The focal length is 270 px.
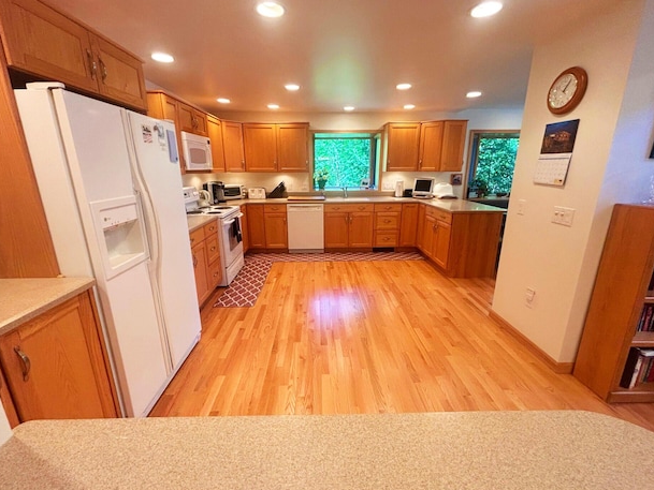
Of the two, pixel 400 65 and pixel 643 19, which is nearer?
pixel 643 19

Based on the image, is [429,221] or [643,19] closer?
[643,19]

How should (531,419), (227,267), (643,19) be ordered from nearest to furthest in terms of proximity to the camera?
(531,419) < (643,19) < (227,267)

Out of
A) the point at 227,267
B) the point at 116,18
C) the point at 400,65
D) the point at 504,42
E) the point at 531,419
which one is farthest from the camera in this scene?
the point at 227,267

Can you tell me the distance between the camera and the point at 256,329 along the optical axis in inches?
98.9

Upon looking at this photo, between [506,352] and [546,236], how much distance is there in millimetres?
961

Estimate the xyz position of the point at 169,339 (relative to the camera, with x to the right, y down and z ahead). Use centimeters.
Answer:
(-106, 63, 182)

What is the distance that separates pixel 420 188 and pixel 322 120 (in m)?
2.11

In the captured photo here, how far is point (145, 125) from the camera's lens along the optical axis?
1.58 metres

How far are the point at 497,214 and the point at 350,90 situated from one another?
7.98 ft

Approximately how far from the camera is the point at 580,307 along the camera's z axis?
1.88 m

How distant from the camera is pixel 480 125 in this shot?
4.79 m

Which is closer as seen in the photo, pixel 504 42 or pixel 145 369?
pixel 145 369

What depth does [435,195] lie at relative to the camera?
477 centimetres

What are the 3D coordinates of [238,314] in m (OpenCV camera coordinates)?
(-0.90, 0.71, 2.78)

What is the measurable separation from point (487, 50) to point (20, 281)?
341 cm

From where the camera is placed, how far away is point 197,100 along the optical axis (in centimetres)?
377

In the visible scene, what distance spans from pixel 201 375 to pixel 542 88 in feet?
10.9

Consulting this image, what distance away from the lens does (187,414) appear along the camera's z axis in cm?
166

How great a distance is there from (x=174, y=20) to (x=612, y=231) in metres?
3.07

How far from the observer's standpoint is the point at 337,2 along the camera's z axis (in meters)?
1.57

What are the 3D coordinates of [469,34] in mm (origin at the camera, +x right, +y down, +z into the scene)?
(1030, -1521, 1956)

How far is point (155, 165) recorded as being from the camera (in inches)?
65.5
